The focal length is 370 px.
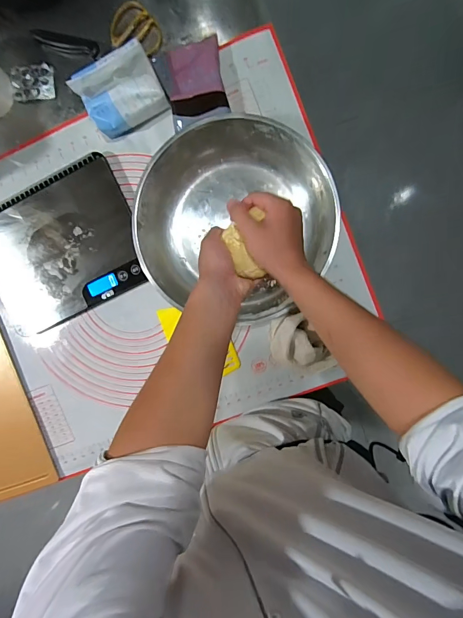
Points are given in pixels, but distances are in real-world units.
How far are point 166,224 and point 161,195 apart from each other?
0.046 metres

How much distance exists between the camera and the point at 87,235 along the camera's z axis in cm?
65.1

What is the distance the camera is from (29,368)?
698 millimetres

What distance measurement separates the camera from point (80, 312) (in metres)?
0.668

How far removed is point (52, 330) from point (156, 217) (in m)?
0.290

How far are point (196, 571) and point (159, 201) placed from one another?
1.616 ft

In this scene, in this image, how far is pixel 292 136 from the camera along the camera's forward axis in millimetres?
547

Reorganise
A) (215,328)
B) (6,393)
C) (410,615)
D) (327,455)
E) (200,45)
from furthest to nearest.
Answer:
(6,393) → (200,45) → (327,455) → (215,328) → (410,615)

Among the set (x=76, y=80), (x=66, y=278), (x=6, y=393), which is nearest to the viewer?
(x=76, y=80)

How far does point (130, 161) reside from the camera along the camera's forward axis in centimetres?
65.6

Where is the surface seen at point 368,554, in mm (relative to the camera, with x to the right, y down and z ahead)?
(96, 173, 263)

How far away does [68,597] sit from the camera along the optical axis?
24.7 centimetres

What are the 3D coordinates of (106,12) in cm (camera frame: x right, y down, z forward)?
(-21.3, -50.2, 63.2)

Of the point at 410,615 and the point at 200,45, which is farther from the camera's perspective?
the point at 200,45

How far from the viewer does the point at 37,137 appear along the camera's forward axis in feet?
2.196

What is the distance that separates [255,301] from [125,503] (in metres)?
0.391

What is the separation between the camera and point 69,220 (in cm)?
64.8

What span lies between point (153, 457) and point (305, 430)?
0.967 ft

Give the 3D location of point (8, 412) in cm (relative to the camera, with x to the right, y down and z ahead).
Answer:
(-47.3, 22.0, 78.8)

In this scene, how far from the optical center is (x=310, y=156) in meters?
0.549

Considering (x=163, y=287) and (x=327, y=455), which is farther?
(x=163, y=287)

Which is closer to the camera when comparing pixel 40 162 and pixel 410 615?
pixel 410 615

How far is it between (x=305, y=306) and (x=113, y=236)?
0.378 meters
